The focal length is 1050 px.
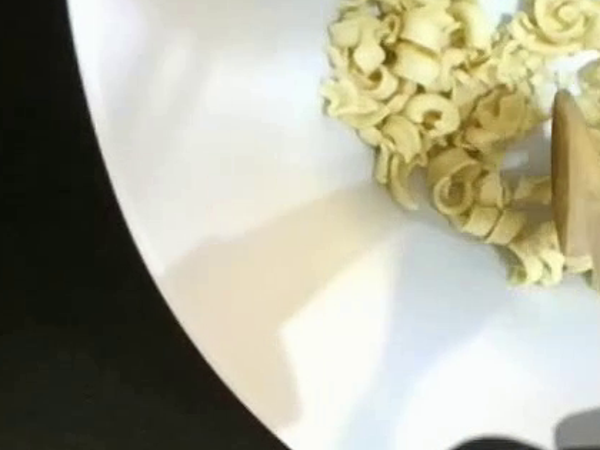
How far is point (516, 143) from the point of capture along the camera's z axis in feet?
1.23

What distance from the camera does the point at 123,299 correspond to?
0.46m

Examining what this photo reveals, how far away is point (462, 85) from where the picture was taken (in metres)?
0.37

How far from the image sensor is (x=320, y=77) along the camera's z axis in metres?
0.37

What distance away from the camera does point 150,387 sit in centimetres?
46.6

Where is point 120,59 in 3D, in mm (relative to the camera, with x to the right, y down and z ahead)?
(-44, -42, 289)

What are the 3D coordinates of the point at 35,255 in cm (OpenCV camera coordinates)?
(-10.6, 1.3, 46.2)

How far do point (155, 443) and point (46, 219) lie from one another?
10.5 cm

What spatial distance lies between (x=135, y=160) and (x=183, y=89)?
0.03 metres

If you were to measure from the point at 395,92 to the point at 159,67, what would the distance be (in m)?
0.10

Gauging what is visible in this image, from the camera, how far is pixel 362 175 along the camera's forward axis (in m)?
0.38

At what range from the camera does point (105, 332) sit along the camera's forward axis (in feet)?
1.52

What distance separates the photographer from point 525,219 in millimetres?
379

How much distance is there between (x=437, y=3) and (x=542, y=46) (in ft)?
0.13

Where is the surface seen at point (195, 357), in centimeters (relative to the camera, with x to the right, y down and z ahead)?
(-4.3, 5.7, 46.3)

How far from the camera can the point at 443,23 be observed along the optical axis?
368mm
